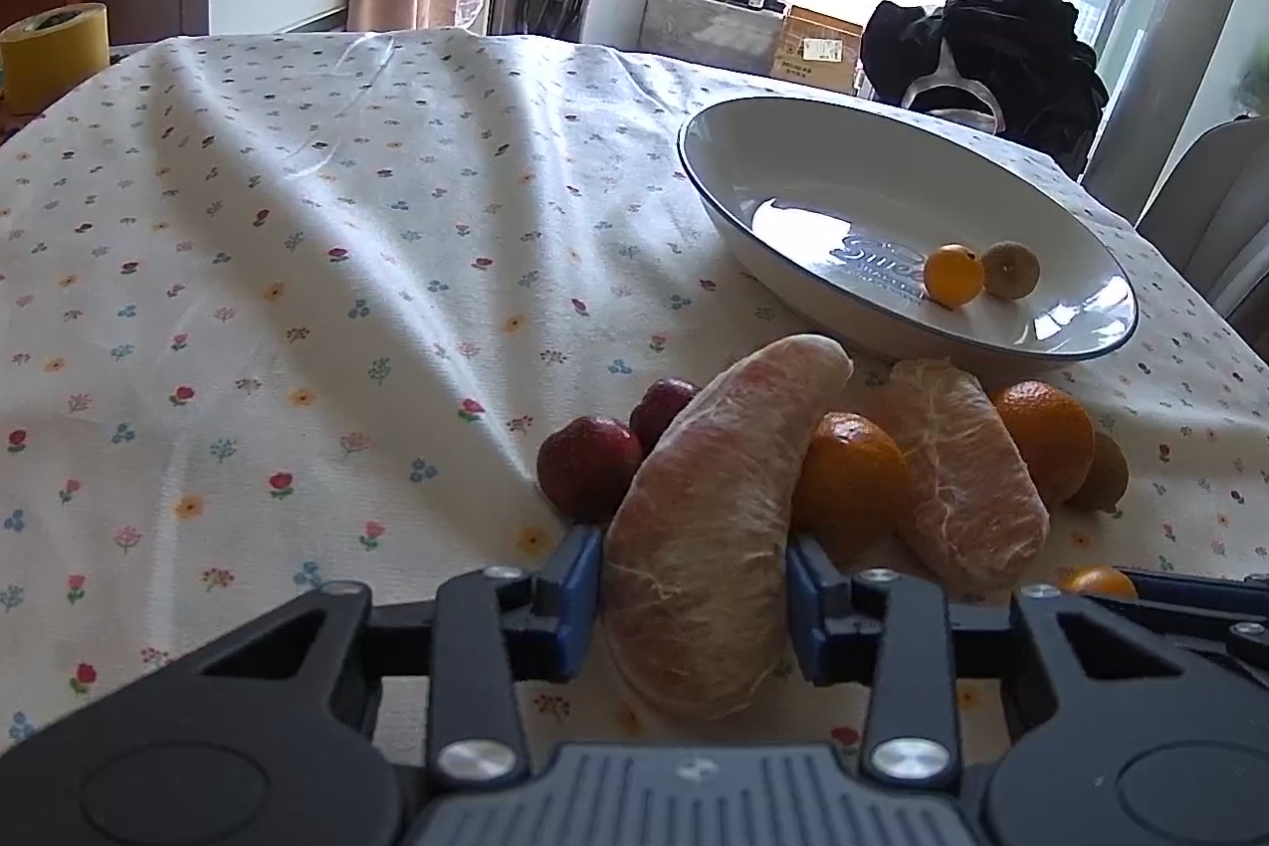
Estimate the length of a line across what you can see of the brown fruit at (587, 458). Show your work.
True size ≈ 2.5 cm
Opposite edges: (561, 513), (608, 418)
Size in pixels = √((608 - 561)² + (513 - 418)²) = 106 px
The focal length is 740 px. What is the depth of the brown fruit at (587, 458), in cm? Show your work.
Depth = focal length · true size / size in pixels = 740 · 2.5 / 106 = 17.5 cm
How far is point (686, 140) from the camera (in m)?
0.280
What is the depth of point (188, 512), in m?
0.147
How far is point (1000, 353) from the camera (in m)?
0.213
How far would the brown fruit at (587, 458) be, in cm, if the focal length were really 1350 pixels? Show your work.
Depth = focal length · true size / size in pixels = 1350 · 2.5 / 106 = 31.8 cm
